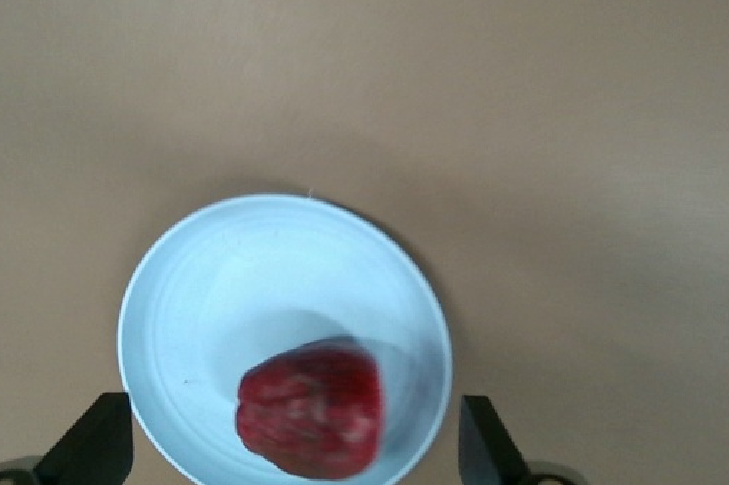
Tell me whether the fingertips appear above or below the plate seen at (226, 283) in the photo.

below

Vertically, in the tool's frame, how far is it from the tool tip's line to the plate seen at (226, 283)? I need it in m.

up 0.006 metres

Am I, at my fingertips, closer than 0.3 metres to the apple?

yes

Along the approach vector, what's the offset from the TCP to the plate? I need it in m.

0.177 metres

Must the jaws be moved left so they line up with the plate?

yes

